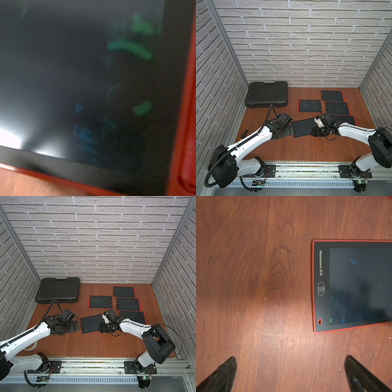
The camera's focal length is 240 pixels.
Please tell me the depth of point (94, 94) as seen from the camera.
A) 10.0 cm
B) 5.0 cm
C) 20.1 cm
A)
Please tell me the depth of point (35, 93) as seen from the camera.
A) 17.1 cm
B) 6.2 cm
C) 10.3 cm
C)
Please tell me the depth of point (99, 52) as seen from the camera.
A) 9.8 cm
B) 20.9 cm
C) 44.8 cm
A)
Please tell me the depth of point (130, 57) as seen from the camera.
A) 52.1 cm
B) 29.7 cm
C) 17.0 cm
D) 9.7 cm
D)
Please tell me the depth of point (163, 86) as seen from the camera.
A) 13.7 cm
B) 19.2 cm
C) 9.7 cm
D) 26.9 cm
C)
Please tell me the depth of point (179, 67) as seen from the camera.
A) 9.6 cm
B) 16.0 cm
A)
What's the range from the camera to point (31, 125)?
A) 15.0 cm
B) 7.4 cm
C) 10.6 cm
C)
